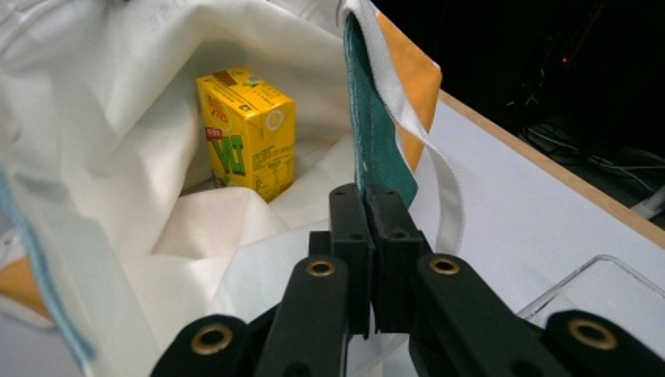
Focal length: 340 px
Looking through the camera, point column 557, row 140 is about 169.0 centimeters away.
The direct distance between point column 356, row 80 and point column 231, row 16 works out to 13.8 centimeters.
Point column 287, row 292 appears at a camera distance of 6.3 centimeters.
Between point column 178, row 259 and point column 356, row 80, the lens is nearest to point column 356, row 80.
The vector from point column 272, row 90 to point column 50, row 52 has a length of 12.3 centimeters.
